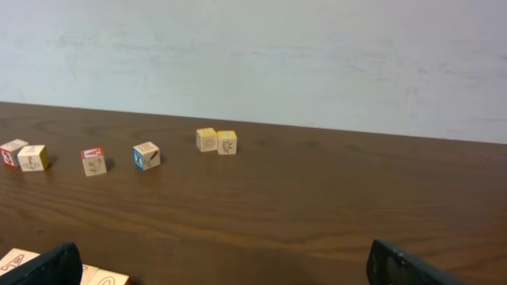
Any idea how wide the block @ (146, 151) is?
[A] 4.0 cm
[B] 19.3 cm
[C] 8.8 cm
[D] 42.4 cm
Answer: [A] 4.0 cm
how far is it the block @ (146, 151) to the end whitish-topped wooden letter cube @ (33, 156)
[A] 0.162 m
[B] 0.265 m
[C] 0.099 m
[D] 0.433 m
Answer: [A] 0.162 m
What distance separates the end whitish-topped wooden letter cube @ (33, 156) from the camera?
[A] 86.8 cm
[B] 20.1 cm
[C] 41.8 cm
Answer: [C] 41.8 cm
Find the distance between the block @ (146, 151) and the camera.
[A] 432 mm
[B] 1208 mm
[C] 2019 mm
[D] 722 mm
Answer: [A] 432 mm
